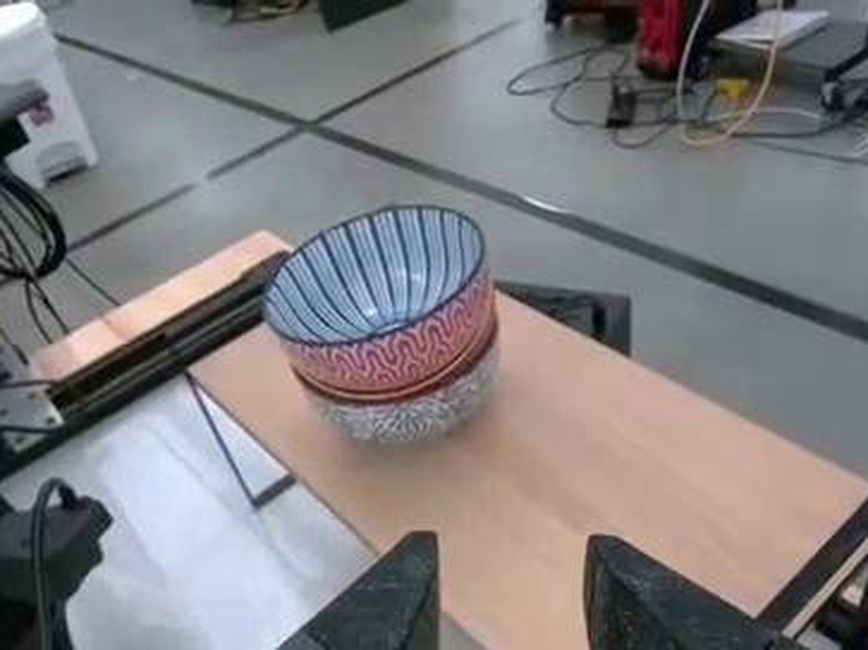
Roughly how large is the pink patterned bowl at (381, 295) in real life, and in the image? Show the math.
Actual size ≈ 11.5 cm
Opposite edges: (286, 350), (485, 250)
Size in the image = sqrt((485 - 286)^2 + (350 - 250)^2) = 223 px
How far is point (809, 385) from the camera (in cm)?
180.5
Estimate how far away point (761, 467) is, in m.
0.391
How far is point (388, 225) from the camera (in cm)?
43.8
